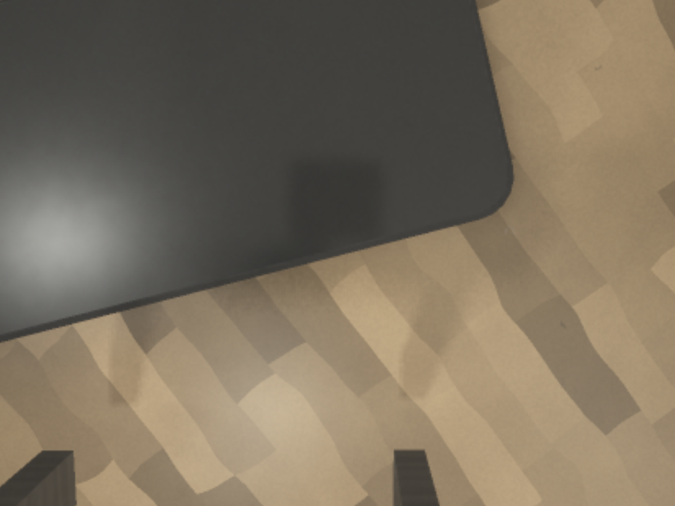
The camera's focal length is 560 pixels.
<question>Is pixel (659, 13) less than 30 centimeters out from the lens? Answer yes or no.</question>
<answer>Yes</answer>
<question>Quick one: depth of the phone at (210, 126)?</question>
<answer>13.0 centimeters</answer>
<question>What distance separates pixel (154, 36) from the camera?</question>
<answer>12.8 centimeters</answer>
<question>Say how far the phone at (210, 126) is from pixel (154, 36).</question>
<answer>2.3 centimeters</answer>
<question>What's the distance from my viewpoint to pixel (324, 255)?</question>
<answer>13.3 centimeters</answer>
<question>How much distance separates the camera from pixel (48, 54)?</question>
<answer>12.8 centimeters</answer>
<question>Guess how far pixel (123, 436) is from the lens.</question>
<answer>14.5 centimeters</answer>
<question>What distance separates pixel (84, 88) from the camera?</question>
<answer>12.9 centimeters</answer>
